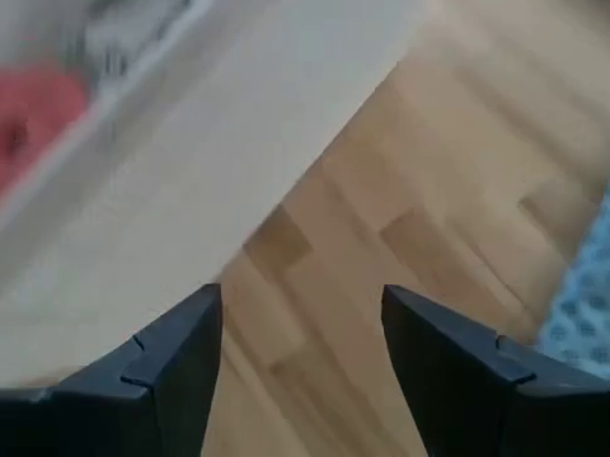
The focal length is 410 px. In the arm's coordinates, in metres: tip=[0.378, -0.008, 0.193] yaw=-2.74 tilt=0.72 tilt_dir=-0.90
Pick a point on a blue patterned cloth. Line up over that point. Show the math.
Blue patterned cloth: at (605, 330)
Where the gripper would land: (348, 343)
Offset right in the image: about 0.153 m
Offset up in the image: about 0.005 m
Image right, in the arm's axes = (cos(yaw), sin(yaw)) = (cos(-2.74), sin(-2.74)) = (-0.920, -0.391)
Image up, in the arm's axes = (-sin(yaw), cos(yaw)) = (0.391, -0.920)
Move = offset right * image right + offset up * image up = 0.153 * (-0.920, -0.391) + 0.005 * (0.391, -0.920) = (-0.139, -0.064) m
Goal = tip + move = (0.378, -0.008) + (-0.139, -0.064) = (0.239, -0.072) m
Distance to move = sqrt((-0.139)^2 + (-0.064)^2) = 0.153 m
Already lined up (within 0.02 m)? 0.153 >= 0.02, so no
